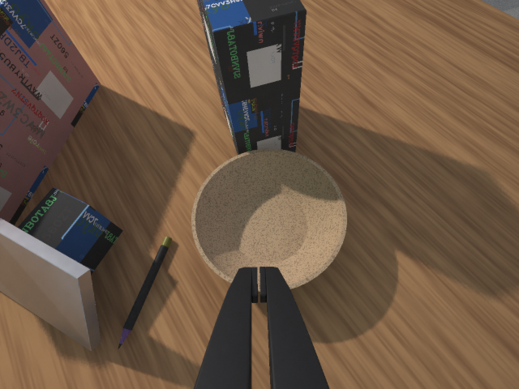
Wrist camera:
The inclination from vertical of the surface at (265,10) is 90 degrees.
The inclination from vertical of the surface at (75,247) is 0 degrees.
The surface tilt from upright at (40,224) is 90 degrees.
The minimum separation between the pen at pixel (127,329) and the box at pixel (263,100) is 11.8 cm.
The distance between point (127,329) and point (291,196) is 21.4 cm.
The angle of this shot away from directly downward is 28 degrees.
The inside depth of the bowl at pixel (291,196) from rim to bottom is 3.6 cm.
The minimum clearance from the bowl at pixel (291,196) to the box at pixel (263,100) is 0.9 cm.
